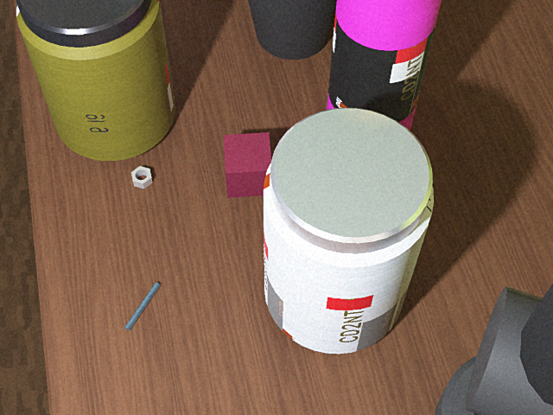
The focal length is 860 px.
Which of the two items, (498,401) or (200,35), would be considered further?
(200,35)

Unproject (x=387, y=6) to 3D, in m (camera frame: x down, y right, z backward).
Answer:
(-0.110, 0.061, -0.472)

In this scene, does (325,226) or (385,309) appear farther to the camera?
(385,309)

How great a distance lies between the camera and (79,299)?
54.1 cm

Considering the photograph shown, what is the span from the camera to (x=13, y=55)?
1633 millimetres

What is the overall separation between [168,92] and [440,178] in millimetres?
194

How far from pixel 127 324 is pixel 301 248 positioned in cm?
15.8

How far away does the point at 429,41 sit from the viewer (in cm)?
51.2

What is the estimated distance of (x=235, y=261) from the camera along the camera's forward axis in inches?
21.88

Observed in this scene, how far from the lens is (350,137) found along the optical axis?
1.424 feet

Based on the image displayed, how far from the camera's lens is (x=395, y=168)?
42.5cm

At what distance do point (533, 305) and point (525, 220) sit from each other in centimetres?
18.5

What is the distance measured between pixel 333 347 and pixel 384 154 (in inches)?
5.42

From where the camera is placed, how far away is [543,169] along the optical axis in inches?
23.38

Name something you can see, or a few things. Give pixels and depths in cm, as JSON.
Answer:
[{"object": "jar", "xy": [343, 226], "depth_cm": 40.7}, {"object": "block", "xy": [246, 163], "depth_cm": 55.8}, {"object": "nut", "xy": [139, 173], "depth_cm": 58.7}]

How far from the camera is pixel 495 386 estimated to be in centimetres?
38.6

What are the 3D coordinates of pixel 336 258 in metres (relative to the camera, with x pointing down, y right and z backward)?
(0.025, 0.029, -0.418)

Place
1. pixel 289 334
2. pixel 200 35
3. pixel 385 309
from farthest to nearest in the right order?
pixel 200 35
pixel 289 334
pixel 385 309
